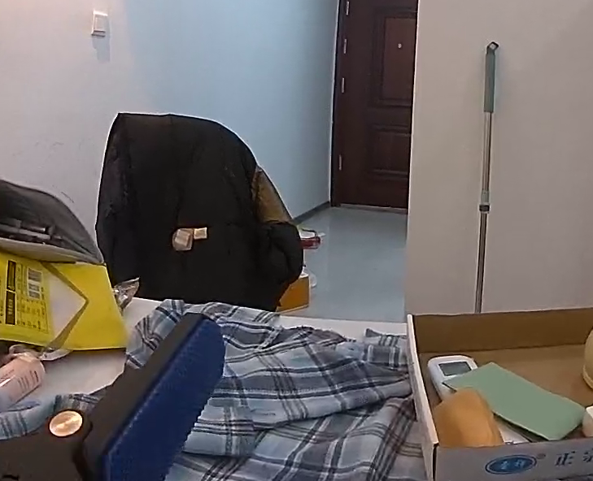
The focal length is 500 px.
<question>is the point at (44, 251) nearer to camera compared to the point at (161, 98)
Reply YES or NO.</question>
<answer>YES.</answer>
<question>Measure how much further back the point at (50, 19) is relative to the point at (237, 319).</question>
<answer>~41.4 inches.</answer>
<question>The point at (298, 321) and the point at (503, 205): which one is nearer to the camera?</question>
<answer>The point at (298, 321).</answer>
